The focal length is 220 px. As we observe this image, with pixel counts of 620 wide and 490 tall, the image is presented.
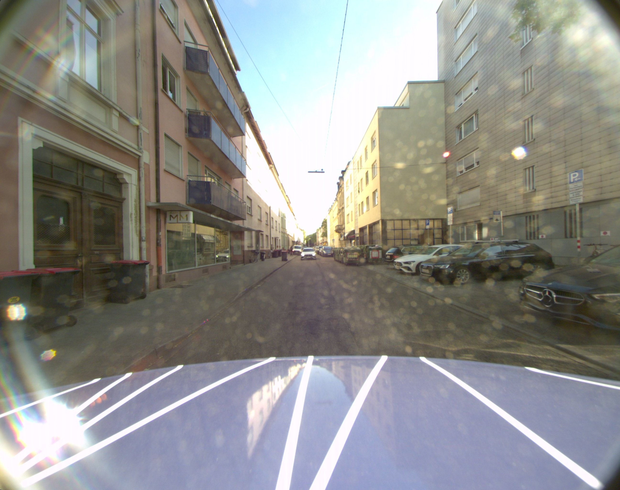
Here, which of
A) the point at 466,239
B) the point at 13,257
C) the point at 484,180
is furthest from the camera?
the point at 466,239

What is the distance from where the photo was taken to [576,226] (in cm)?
1021

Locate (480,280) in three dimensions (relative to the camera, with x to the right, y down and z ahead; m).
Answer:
(6.12, 1.21, 7.88)

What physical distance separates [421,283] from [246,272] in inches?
368

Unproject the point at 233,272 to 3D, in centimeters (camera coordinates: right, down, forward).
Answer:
(-460, 148, 1291)

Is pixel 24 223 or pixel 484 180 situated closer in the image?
pixel 24 223

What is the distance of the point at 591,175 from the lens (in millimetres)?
9501

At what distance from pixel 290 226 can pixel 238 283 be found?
47697 millimetres

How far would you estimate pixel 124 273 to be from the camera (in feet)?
17.5

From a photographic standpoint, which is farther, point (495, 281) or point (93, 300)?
point (495, 281)

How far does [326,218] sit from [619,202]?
71.5 metres

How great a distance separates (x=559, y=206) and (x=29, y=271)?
744 inches

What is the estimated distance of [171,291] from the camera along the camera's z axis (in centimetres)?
760

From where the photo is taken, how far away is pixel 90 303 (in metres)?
5.19

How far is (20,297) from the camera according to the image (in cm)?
316

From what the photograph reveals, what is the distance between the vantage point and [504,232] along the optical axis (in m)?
13.9

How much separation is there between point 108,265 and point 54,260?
120 cm

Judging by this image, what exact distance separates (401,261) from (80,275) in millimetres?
11496

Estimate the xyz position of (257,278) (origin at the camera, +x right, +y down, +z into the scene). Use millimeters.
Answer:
(-2680, 1533, 10805)

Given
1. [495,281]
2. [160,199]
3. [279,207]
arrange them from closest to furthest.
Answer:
[160,199], [495,281], [279,207]

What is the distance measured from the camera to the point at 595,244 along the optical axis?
31.2 ft

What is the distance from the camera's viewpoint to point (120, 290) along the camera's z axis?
5312 millimetres
